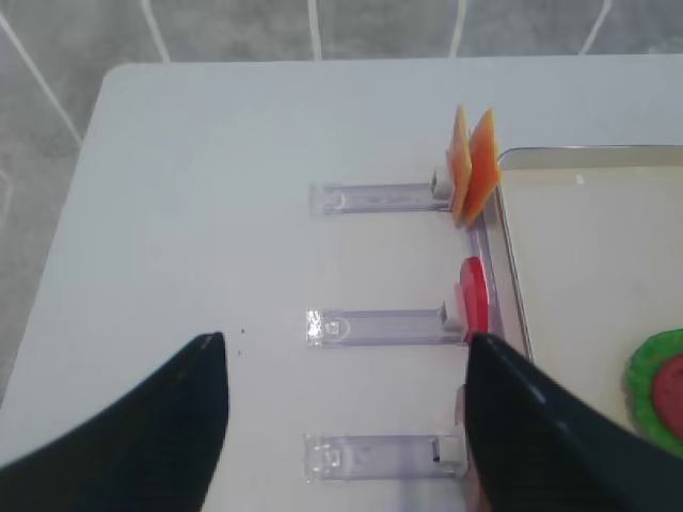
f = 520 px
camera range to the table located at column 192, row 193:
58cm.
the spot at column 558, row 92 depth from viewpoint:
63cm.
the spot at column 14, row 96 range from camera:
63cm.
